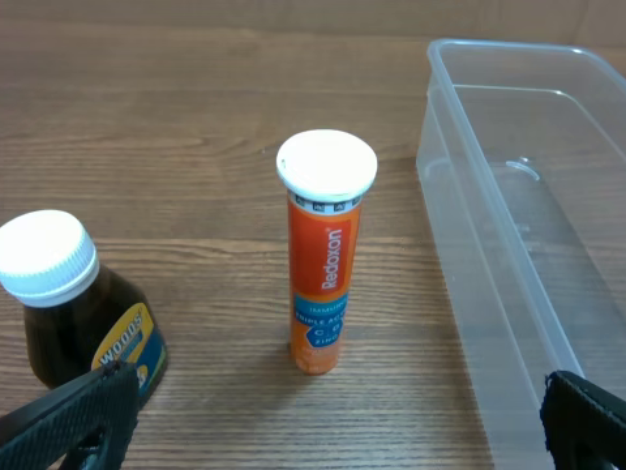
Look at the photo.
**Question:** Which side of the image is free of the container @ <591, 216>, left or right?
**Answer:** left

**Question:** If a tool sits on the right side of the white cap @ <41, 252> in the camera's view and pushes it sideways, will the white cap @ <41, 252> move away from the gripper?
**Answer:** yes

